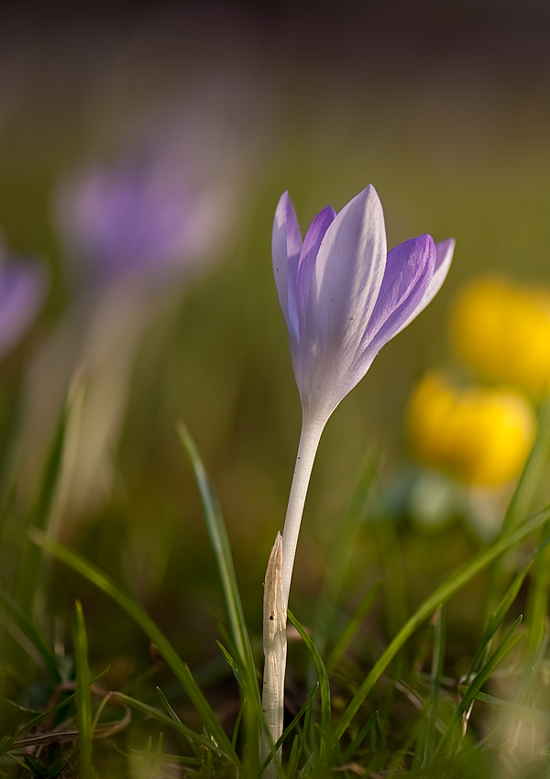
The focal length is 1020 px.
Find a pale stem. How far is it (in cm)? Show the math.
Position in the image: (280, 597)
Opposite edges: (264, 778), (305, 423)
Apparent span = √((305 - 264)² + (778 - 423)²) = 357 px
Real span ≈ 5.9 cm
Distance = focal length × real span / apparent span = 1020 × 5.9 / 357 = 16.9 cm
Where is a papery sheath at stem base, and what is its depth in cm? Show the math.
Position in the image: (274, 655)
Opposite edges: (270, 778), (278, 532)
Apparent span = √((278 - 270)² + (778 - 532)²) = 246 px
Real span ≈ 4.0 cm
Distance = focal length × real span / apparent span = 1020 × 4.0 / 246 = 16.6 cm
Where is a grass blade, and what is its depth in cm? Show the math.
Position in the image: (230, 596)
Opposite edges: (181, 422), (258, 769)
Apparent span = √((258 - 181)² + (769 - 422)²) = 355 px
Real span ≈ 6.5 cm
Distance = focal length × real span / apparent span = 1020 × 6.5 / 355 = 18.7 cm
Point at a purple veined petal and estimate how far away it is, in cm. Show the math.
Position in the image: (346, 278)
Opposite edges: (326, 369), (368, 186)
Apparent span = √((368 - 326)² + (369 - 186)²) = 188 px
Real span ≈ 3.0 cm
Distance = focal length × real span / apparent span = 1020 × 3.0 / 188 = 16.3 cm
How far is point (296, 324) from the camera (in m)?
0.171
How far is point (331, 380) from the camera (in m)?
0.171
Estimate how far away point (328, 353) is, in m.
0.170
